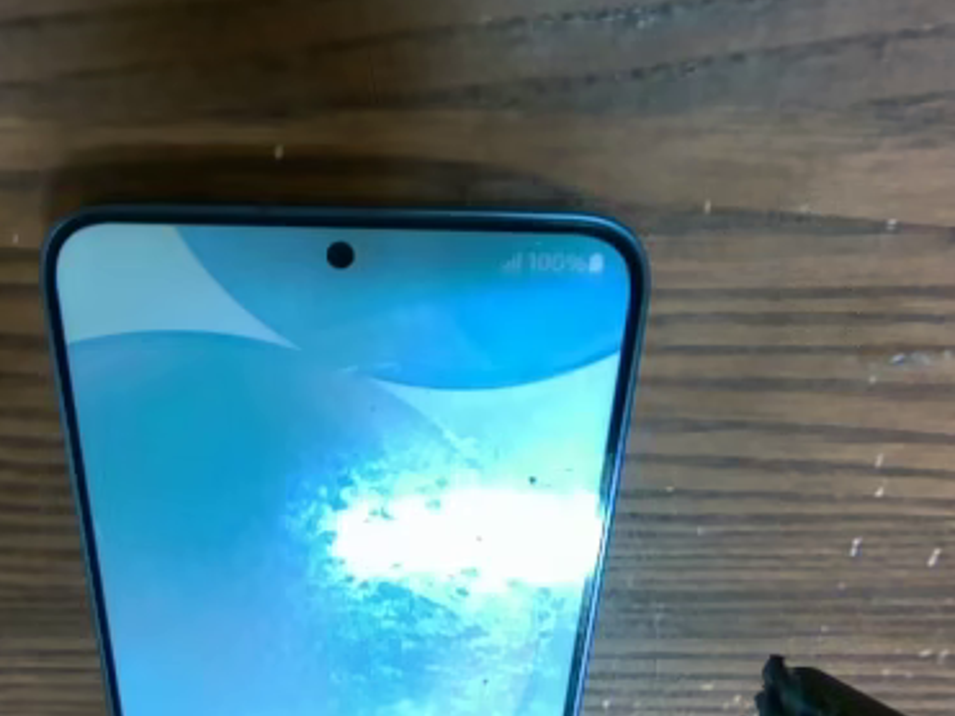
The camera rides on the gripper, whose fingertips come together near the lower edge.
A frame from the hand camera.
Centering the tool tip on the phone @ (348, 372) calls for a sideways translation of 2 mm to the left.
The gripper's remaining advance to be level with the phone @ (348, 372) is 28 mm.
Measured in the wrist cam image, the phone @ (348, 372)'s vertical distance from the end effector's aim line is 29 mm up.
